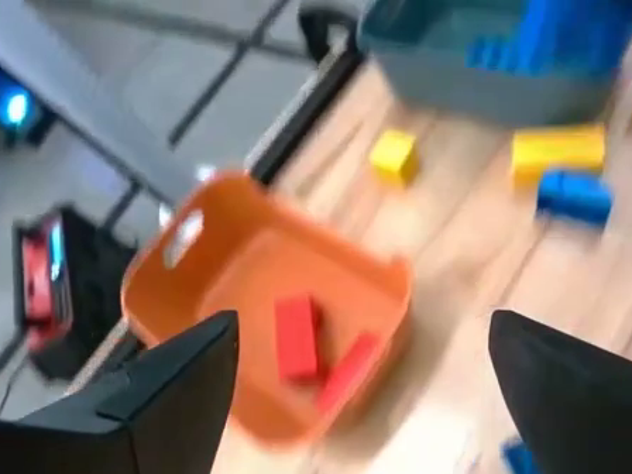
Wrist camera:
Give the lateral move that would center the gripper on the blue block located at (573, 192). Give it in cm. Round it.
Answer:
16 centimetres right
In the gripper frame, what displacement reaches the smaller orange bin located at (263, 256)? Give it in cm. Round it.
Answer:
6 centimetres left / 8 centimetres down / 29 centimetres forward
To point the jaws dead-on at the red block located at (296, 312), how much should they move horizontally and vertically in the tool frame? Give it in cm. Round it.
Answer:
3 centimetres left / 10 centimetres down
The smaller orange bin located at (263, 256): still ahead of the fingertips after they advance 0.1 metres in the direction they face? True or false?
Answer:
True
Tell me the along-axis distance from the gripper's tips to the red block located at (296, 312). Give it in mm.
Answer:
Roughly 214 millimetres
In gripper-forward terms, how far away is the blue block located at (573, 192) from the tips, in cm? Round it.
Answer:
Roughly 21 centimetres
